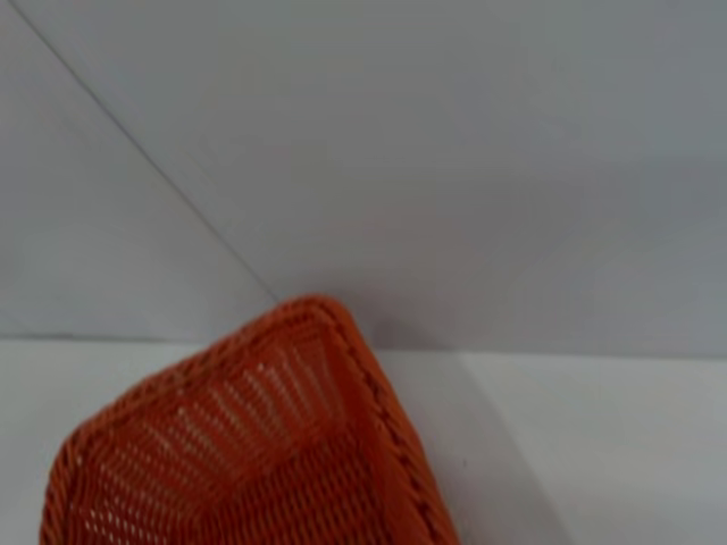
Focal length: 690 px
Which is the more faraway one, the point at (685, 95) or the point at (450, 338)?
The point at (450, 338).

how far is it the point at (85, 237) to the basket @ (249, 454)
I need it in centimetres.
Around 20.9 cm.

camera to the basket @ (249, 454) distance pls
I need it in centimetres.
Around 47.5 cm.

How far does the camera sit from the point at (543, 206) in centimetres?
Around 33.2 cm.

